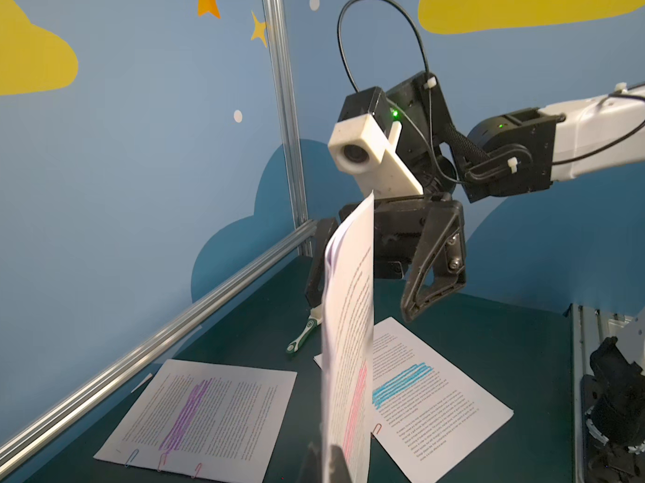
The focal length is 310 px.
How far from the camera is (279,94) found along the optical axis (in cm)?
82.1

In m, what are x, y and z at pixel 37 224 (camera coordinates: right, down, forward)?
(-0.409, -0.022, 0.455)

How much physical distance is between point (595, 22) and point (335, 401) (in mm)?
705

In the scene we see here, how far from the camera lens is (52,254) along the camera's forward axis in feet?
1.55

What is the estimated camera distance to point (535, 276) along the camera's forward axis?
2.268 ft

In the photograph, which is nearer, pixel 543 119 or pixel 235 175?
pixel 543 119

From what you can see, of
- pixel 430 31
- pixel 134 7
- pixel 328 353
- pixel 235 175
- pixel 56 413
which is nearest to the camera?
pixel 328 353

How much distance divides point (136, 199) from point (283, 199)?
40.2 cm

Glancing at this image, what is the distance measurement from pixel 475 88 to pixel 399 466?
0.64 meters

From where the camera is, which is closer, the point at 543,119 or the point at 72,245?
the point at 543,119

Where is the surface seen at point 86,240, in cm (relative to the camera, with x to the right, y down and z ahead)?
(-38.1, 0.1, 50.8)

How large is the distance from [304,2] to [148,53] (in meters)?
0.36

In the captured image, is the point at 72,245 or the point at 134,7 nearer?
the point at 72,245

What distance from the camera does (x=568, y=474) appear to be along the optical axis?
404 mm

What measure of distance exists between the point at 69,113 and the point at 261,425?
534 mm

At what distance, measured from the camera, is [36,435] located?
43.9 centimetres

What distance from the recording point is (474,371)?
56.2cm

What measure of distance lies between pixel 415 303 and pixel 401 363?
418mm

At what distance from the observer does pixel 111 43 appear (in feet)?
1.68

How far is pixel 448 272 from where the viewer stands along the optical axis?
0.796 ft

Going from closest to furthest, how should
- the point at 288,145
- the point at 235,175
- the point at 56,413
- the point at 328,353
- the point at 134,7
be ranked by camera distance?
the point at 328,353
the point at 56,413
the point at 134,7
the point at 235,175
the point at 288,145

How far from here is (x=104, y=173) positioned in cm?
52.1

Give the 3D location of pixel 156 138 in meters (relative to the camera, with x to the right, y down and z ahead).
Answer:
(-0.298, -0.170, 0.586)
